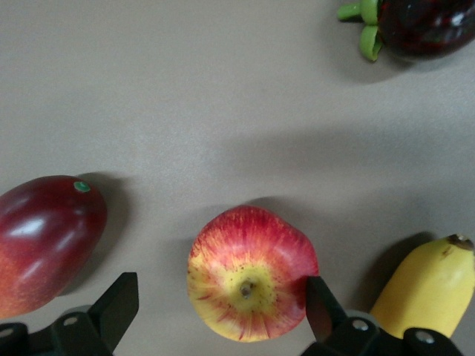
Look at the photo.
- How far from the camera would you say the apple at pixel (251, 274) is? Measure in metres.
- Maybe 0.145 m.
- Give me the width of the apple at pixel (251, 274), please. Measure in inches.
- My estimate is 2.5 in.
